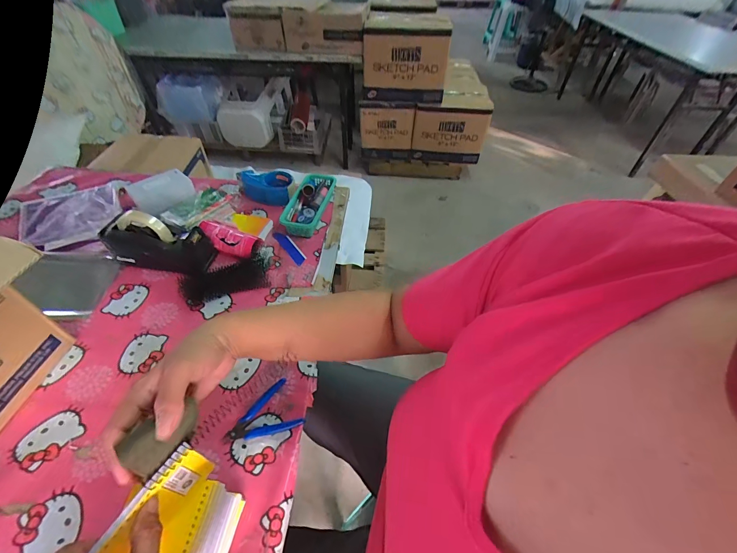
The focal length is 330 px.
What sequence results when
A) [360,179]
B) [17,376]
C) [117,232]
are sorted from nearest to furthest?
[17,376] → [117,232] → [360,179]

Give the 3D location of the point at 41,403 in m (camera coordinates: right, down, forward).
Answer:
(-0.530, 0.206, 0.527)

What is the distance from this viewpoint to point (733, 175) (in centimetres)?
73.4

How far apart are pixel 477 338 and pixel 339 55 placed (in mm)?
1925

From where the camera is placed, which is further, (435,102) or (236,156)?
(236,156)

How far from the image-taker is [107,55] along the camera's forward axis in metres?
1.590

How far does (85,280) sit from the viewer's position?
0.702 m

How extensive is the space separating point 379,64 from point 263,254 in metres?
1.487

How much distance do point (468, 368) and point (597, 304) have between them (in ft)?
0.302

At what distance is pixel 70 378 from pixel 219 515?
403 millimetres

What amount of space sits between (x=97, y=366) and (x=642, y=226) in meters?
0.763

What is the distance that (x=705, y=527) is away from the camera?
0.408 ft

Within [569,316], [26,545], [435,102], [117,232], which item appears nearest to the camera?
[569,316]

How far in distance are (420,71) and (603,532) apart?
2.070 meters

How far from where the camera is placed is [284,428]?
1.660ft

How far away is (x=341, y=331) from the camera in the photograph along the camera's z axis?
388mm

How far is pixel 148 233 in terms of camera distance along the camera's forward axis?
682 mm

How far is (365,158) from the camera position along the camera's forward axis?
2.246m

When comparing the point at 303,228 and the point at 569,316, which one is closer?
the point at 569,316

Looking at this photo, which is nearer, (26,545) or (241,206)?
(26,545)

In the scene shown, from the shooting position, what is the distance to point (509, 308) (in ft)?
0.744

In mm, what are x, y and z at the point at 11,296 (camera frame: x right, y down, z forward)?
(-531, 30, 484)

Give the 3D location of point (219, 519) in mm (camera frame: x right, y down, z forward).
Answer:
(-168, 276, 368)
